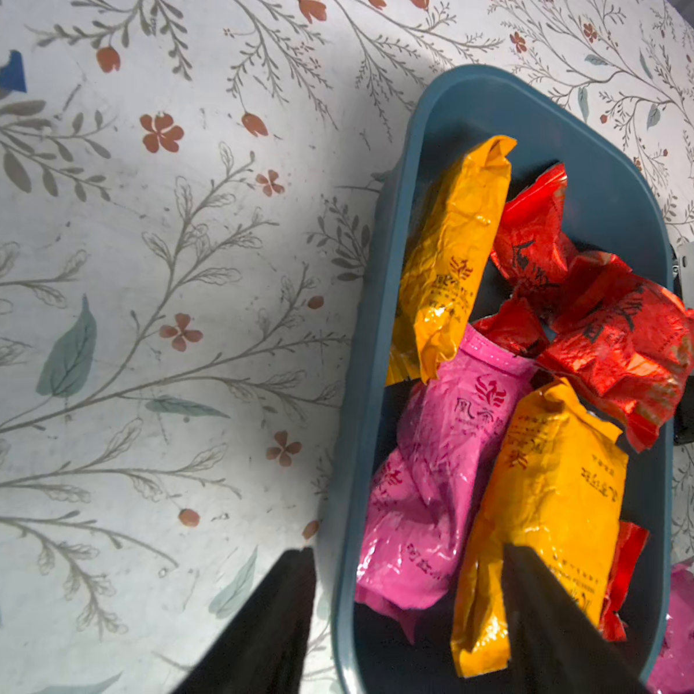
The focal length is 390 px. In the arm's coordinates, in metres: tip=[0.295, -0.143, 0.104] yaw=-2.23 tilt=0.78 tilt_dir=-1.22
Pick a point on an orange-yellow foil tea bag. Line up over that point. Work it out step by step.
Orange-yellow foil tea bag: pixel (447, 251)
Where the gripper would land: (359, 536)
Offset right in the picture ≈ 0.035 m
Offset up in the picture ≈ 0.094 m
Picture right, in the arm's axes = (cos(yaw), sin(yaw)) = (cos(-2.23), sin(-2.23)) = (-0.612, -0.790)
Picture up, in the arm's axes = (-sin(yaw), cos(yaw)) = (0.790, -0.612)
Move = offset right * picture right + offset up * picture up = 0.035 * (-0.612, -0.790) + 0.094 * (0.790, -0.612) = (0.053, -0.085) m
Target = tip + move = (0.295, -0.143) + (0.053, -0.085) = (0.348, -0.228) m
Length of the move = sqrt(0.053^2 + (-0.085)^2) = 0.100 m
Already lined up (within 0.02 m)? 0.100 >= 0.02, so no
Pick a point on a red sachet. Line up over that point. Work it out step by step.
Red sachet: pixel (513, 328)
Where the gripper would land: (359, 536)
Offset right in the picture ≈ 0.093 m
Offset up in the picture ≈ 0.076 m
Picture right, in the arm's axes = (cos(yaw), sin(yaw)) = (cos(-2.23), sin(-2.23)) = (-0.612, -0.790)
Picture up, in the arm's axes = (-sin(yaw), cos(yaw)) = (0.790, -0.612)
Move = offset right * picture right + offset up * picture up = 0.093 * (-0.612, -0.790) + 0.076 * (0.790, -0.612) = (0.003, -0.120) m
Target = tip + move = (0.295, -0.143) + (0.003, -0.120) = (0.298, -0.263) m
Length of the move = sqrt(0.003^2 + (-0.120)^2) = 0.120 m
Already lined up (within 0.02 m)? 0.120 >= 0.02, so no
